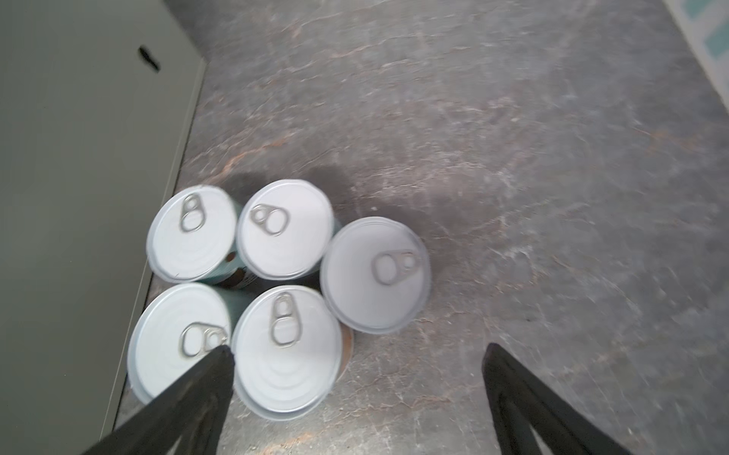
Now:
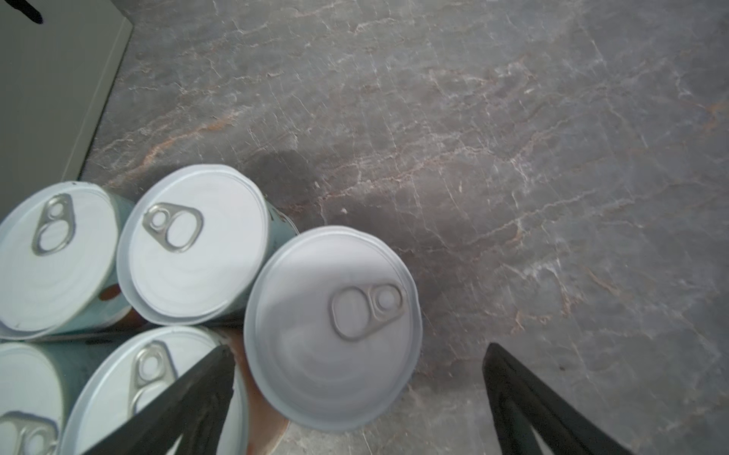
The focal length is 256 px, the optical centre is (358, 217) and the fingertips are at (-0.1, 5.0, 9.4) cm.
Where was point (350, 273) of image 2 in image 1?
[385, 246]
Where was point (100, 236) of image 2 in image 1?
[223, 221]
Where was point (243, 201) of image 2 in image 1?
[315, 204]
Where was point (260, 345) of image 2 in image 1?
[331, 289]
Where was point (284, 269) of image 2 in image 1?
[343, 244]
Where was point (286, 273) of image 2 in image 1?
[345, 247]
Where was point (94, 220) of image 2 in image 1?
[217, 211]
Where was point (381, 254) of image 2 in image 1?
[405, 235]
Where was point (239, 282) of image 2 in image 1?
[315, 255]
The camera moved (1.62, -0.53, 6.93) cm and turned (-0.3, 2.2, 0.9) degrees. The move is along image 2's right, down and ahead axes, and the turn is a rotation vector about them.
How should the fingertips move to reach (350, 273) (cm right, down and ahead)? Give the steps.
Same point in image 1: (385, 246)
Lens distortion: small
Corrected for the turn = (385, 246) rotated by (0.3, -2.2, -0.9) degrees = (376, 244)
Disparity in y = 244 - 273 = -29 px
Pixels from centre = 244 - 217 = 27 px
Depth = (focal length × move down - pixels from centre × move ahead) / disparity = (256 × (-0.53) - 27 × 6.93) / (-29) = (-135.68 - 187.11) / (-29) = -322.79 / (-29) = 11.1 cm
Right of the camera = (x - centre x) × depth / focal length = (350 - 358) × 11.1 / 256 = -0.3 cm
Down from the camera = (y - centre y) × depth / focal length = (273 - 217) × 11.1 / 256 = 2.4 cm
From the fingertips = (right, down, depth) - fingertips = (-0.3, 2.4, 11.1) - (-0.1, 5.0, 9.4) = (-0.2, -2.6, 1.7) cm
Between the fingers? no
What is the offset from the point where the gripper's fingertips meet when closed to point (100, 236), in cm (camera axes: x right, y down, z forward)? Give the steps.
Same point in image 1: (223, 221)
Lens distortion: small
Corrected for the turn = (223, 221) rotated by (0.3, -2.2, -0.9) degrees = (210, 222)
Disparity in x = 210 - 100 = 110 px
Pixels from centre = 210 - 358 = -148 px
Depth = (focal length × move right - pixels from centre × move ahead) / disparity = (256 × 1.62 - (-148) × 6.93) / 110 = (414.72 - (-1025.64)) / 110 = 1440.36 / 110 = 13.1 cm
Right of the camera = (x - centre x) × depth / focal length = (100 - 358) × 13.1 / 256 = -13.2 cm
Down from the camera = (y - centre y) × depth / focal length = (236 - 217) × 13.1 / 256 = 1.0 cm
From the fingertips = (right, down, depth) - fingertips = (-13.2, 1.0, 13.1) - (-0.1, 5.0, 9.4) = (-13.1, -4.0, 3.7) cm
Between the fingers? no
